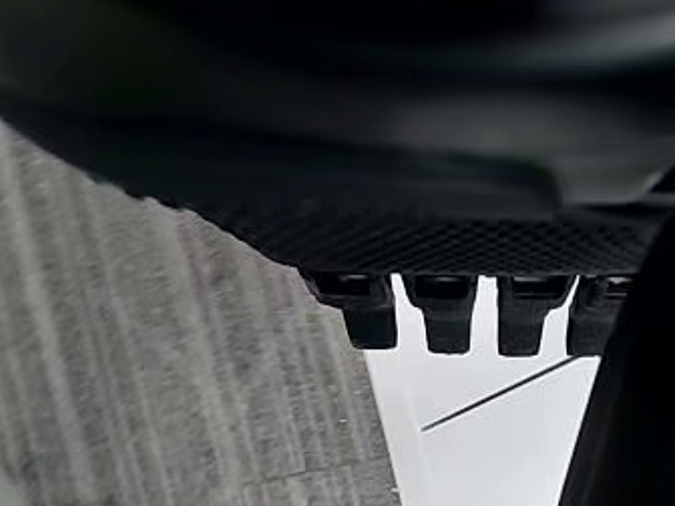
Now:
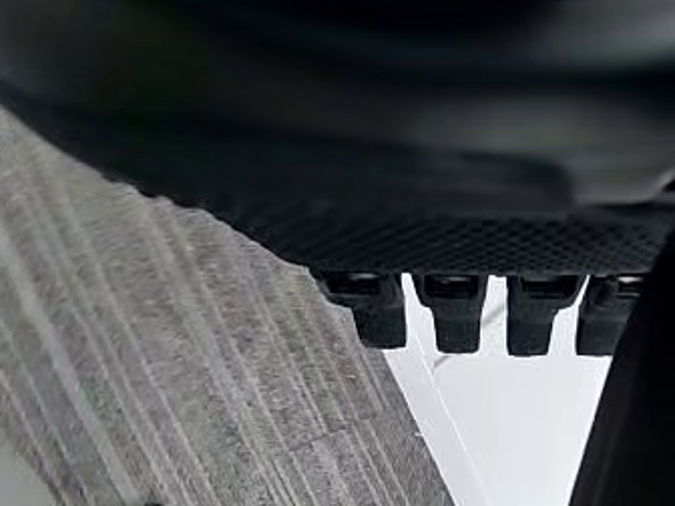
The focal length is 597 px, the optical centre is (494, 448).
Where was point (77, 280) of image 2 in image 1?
[86, 276]
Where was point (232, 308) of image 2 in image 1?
[236, 332]
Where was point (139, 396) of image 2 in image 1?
[122, 400]
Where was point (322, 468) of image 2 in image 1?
out of view
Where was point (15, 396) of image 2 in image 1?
out of view
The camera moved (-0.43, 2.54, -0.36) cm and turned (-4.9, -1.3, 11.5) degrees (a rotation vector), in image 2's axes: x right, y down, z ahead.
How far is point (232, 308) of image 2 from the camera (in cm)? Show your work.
Match in image 1: (236, 332)
Lens distortion: small
With the camera's turn undone = (236, 332) rotated by (4.9, 1.3, -11.5) degrees = (225, 333)
Parallax in y = 333 - 308 = 25 px
Pixels from centre = 333 - 448 = -115 px
Depth = (focal length · move down - pixels from centre · move ahead) / parallax = (597 · 2.54 - (-115) · (-0.36)) / 25 = (1516.38 - 41.4) / 25 = 1474.98 / 25 = 59.0 cm
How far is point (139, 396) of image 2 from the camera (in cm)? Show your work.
Match in image 1: (122, 400)
Lens distortion: small
With the camera's turn undone = (122, 400) rotated by (4.9, 1.3, -11.5) degrees = (131, 423)
Parallax in y = 423 - 396 = 27 px
Pixels from centre = 423 - 448 = -25 px
Depth = (focal length · move down - pixels from centre · move ahead) / parallax = (597 · 2.54 - (-25) · (-0.36)) / 27 = (1516.38 - 9) / 27 = 1507.38 / 27 = 55.8 cm
